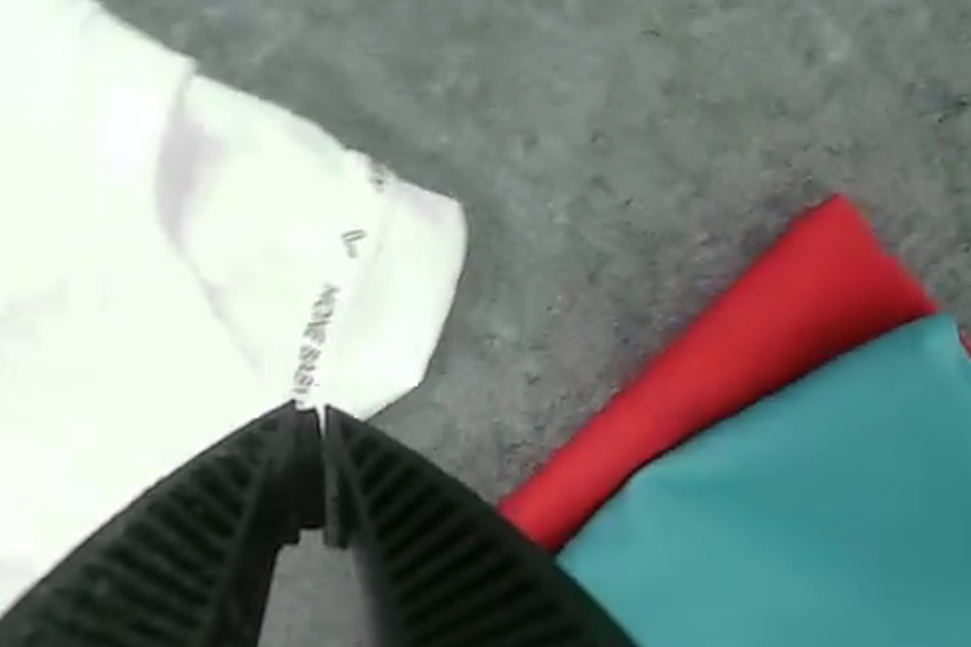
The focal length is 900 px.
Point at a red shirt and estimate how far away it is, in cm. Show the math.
Location: (725, 371)
Endpoints: (538, 469), (886, 252)
Size in the image = √((886 − 538)² + (469 − 252)²) = 410 px
True size ≈ 8.7 cm
Depth = focal length × true size ÷ size in the image = 900 × 8.7 ÷ 410 = 19.1 cm
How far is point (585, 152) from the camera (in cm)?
19.0
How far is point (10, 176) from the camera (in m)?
0.186
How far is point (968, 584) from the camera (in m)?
0.196
